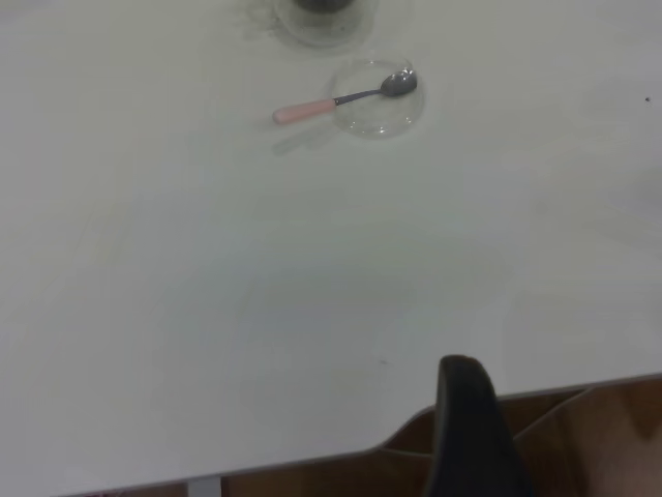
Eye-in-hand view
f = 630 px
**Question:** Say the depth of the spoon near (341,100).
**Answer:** approximately 57.6 centimeters

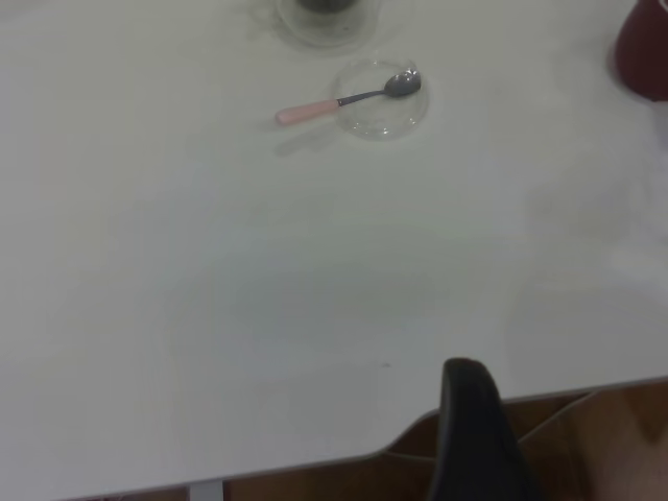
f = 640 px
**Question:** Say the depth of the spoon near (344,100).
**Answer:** approximately 57.5 centimeters

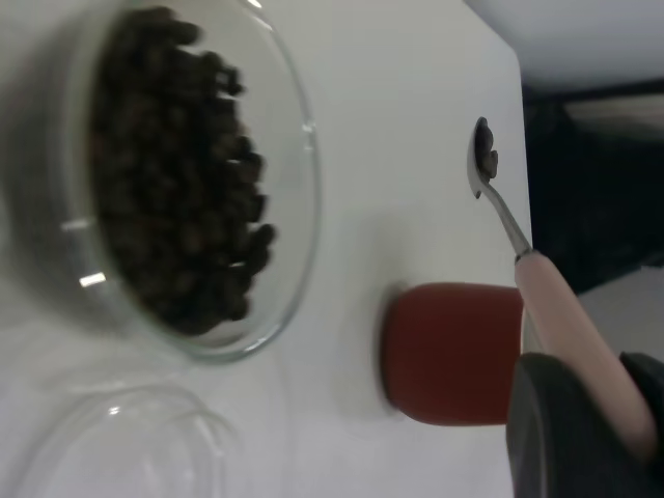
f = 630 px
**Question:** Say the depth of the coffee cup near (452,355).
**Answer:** approximately 37.6 centimeters

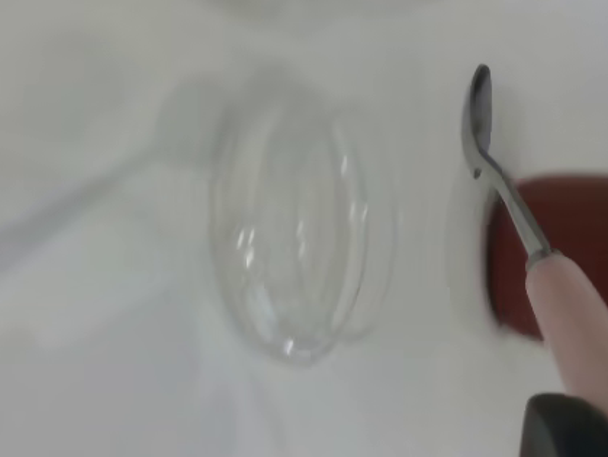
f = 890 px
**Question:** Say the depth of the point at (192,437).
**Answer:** approximately 25.2 centimeters

